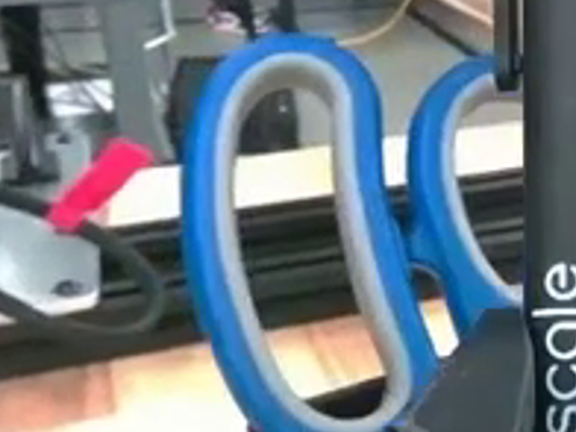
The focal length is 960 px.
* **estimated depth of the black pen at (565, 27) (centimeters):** 10.5
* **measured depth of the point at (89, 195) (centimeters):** 34.8
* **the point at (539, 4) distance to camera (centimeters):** 10.7
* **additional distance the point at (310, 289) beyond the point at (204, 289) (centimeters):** 22.0
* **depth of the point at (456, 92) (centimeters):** 15.5
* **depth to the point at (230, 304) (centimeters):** 14.6
